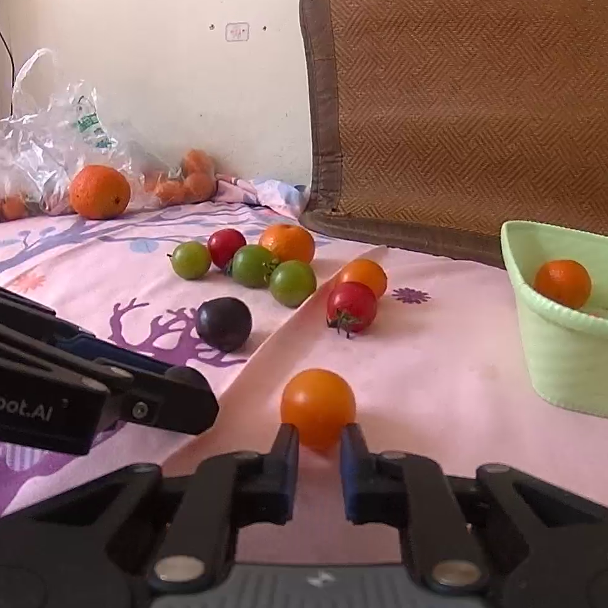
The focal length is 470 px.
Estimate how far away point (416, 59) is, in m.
0.422
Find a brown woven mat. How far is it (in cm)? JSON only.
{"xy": [485, 97], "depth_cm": 40.6}
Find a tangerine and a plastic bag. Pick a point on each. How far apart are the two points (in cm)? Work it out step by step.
Tangerine: at (287, 243), depth ≈ 32.8 cm
Plastic bag: at (33, 154), depth ≈ 50.8 cm
Difference across the image ≈ 38.9 cm
Depth difference = 50.8 - 32.8 = 18.0 cm
Total distance = √(difference across the image² + depth difference²) = √(38.9² + 18.0²) = 42.9 cm
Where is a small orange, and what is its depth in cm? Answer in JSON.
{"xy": [562, 282], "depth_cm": 27.3}
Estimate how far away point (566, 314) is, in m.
0.168
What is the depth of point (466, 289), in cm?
32.9
